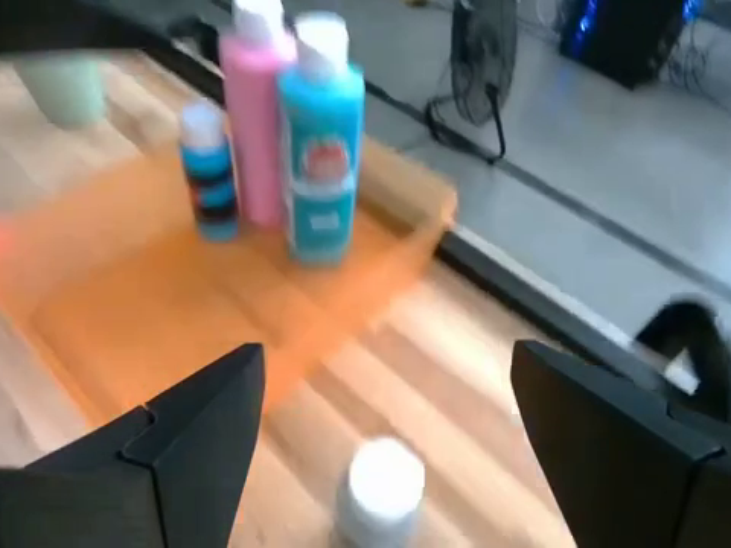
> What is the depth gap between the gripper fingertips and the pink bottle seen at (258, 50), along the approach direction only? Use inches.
8.6 inches.
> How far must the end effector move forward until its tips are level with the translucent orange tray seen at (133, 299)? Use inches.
8.4 inches.
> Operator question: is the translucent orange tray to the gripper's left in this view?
Yes.
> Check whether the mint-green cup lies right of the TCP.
No.
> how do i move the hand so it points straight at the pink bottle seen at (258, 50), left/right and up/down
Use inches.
Left: 2.6 inches; up: 3.0 inches.
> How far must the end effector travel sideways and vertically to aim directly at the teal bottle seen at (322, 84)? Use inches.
Left: 1.0 inches; up: 2.3 inches.
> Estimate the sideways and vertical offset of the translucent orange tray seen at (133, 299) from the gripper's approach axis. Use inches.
Left: 6.3 inches; down: 3.1 inches.
